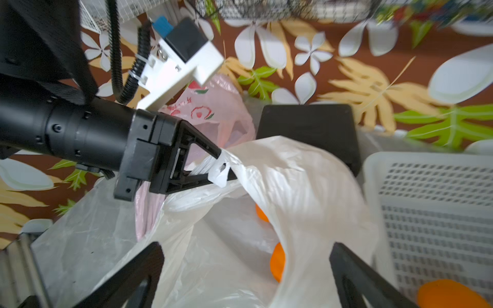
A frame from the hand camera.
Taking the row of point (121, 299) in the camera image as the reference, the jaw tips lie above it.
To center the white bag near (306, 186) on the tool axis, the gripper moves 6.7 centimetres to the right and 2.9 centimetres down.
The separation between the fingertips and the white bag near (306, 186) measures 12.0 centimetres.
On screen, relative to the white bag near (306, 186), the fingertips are lower.
